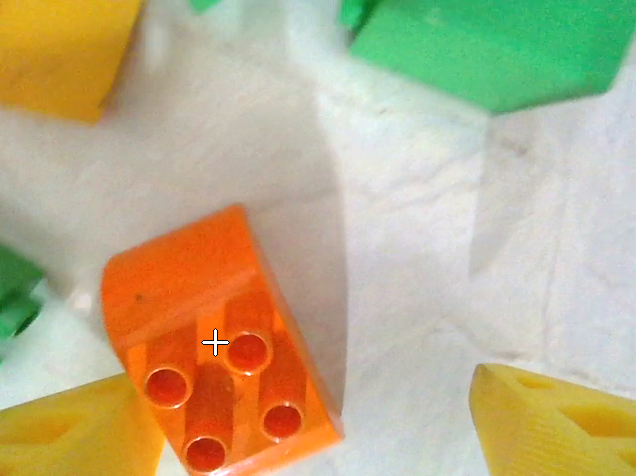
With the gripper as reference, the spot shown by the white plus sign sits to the left.
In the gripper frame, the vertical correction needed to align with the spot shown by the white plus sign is 0.9 inches up.
